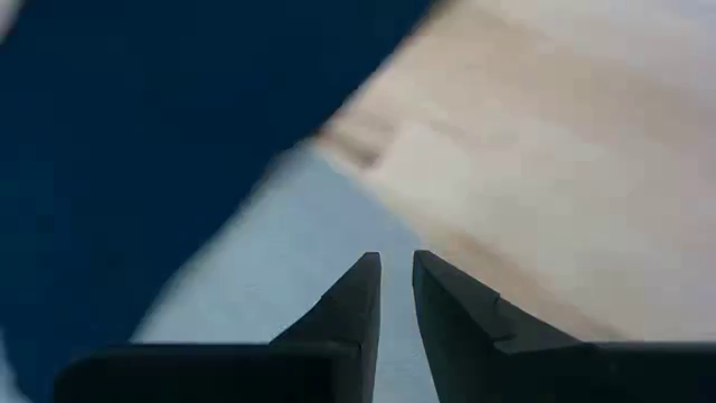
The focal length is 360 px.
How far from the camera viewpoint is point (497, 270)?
0.477 feet

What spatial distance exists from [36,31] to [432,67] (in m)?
0.285

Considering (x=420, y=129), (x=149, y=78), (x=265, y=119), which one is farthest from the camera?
(x=149, y=78)

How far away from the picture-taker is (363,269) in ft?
0.293

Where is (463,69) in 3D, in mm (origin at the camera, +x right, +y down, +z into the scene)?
(46, -58, 158)

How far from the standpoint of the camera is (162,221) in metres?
0.203

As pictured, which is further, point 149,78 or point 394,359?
point 149,78

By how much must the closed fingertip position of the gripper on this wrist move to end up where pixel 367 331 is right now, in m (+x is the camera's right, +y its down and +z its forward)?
(-0.009, 0.003, -0.048)

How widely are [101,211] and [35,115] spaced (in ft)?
0.320

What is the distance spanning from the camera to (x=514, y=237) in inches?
5.70

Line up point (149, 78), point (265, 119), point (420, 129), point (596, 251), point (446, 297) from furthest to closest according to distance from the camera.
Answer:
point (149, 78) → point (265, 119) → point (420, 129) → point (596, 251) → point (446, 297)

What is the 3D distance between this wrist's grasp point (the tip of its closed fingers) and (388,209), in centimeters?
5.6

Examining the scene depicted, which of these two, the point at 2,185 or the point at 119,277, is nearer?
the point at 119,277

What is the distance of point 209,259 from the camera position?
191 millimetres

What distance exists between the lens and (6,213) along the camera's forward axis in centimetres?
24.9

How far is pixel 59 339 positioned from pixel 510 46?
30.0 centimetres

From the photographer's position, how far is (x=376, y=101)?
169 millimetres

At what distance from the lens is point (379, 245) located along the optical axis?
16.2cm

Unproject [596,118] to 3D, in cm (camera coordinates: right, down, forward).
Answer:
(9.3, -3.3, 14.0)

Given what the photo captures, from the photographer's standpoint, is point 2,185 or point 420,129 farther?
point 2,185

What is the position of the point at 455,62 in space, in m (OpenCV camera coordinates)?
(0.043, -0.062, 0.159)

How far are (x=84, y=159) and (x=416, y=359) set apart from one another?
23.3cm

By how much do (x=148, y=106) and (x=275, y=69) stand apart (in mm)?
88

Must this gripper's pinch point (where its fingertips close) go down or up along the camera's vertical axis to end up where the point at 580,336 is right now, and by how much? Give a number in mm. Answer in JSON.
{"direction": "down", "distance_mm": 31}

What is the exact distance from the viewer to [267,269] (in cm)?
17.9

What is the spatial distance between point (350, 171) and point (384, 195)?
20 millimetres

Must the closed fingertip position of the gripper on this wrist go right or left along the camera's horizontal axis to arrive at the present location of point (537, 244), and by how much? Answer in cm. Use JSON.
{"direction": "right", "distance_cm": 6.0}
